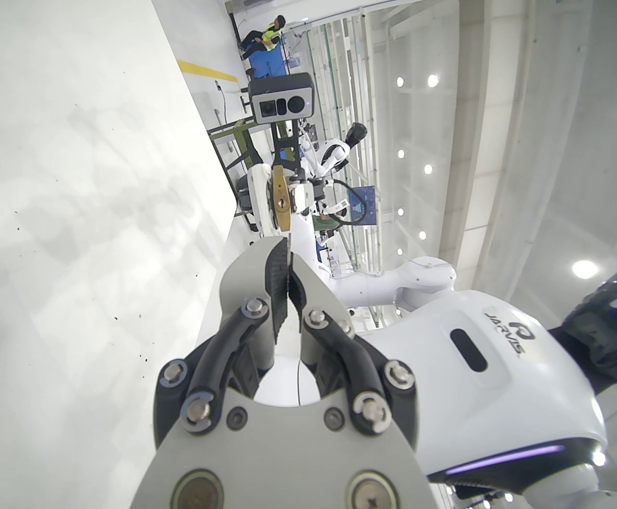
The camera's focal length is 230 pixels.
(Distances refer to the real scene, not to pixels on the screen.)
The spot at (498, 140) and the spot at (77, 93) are 4.66 m apart.
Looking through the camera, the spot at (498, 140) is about 3.18 m away.
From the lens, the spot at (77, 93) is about 0.23 m away.
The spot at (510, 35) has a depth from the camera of 2.47 m.
